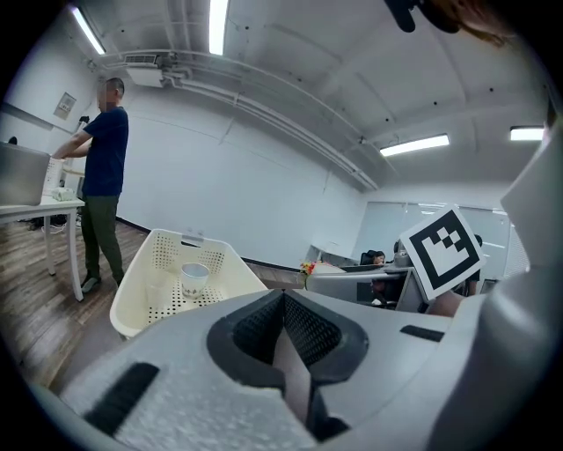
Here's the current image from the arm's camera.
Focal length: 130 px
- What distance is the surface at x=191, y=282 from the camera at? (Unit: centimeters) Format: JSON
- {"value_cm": 27.0}
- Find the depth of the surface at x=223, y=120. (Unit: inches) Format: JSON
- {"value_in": 80.9}
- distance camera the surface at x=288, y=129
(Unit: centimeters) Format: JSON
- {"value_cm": 210.4}
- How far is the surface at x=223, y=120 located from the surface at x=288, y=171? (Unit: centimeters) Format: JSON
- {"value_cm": 167.7}
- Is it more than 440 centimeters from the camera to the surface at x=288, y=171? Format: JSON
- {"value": false}
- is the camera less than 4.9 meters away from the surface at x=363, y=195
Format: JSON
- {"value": true}
